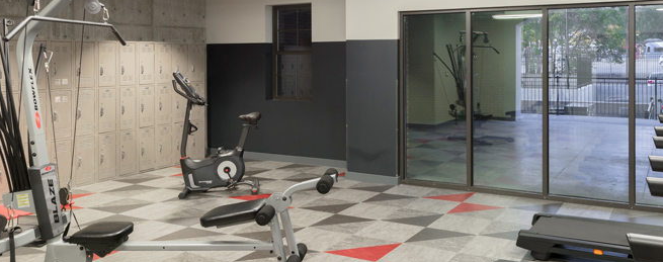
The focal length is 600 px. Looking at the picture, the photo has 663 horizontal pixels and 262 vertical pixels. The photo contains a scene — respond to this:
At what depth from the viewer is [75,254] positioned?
12.4ft

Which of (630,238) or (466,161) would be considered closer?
(630,238)

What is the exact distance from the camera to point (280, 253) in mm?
3713

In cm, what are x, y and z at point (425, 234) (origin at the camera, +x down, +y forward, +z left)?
(93, 535, -85)

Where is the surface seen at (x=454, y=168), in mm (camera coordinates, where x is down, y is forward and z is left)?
(457, 7224, -1510)

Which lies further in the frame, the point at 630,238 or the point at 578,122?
the point at 578,122

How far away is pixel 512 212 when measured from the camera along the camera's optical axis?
235 inches

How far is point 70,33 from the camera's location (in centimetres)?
801

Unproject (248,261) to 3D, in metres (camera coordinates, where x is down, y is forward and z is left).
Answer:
(1.01, 4.73, 0.64)

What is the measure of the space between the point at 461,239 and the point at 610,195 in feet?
6.88

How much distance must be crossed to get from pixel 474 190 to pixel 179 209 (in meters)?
3.32

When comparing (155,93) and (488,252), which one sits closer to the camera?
(488,252)

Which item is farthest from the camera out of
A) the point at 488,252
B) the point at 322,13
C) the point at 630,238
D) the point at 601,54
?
the point at 322,13

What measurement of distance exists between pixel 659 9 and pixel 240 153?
4871mm

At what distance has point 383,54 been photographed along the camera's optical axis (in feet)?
24.5

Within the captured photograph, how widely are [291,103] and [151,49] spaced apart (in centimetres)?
211

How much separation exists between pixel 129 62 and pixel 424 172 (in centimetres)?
428

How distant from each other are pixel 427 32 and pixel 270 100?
10.2ft

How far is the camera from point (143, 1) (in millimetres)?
8868

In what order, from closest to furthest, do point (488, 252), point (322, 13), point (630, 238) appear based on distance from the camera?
point (630, 238)
point (488, 252)
point (322, 13)

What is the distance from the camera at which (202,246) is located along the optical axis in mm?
3717

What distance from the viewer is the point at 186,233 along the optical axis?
5590mm

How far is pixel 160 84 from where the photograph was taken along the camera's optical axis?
8.93 metres
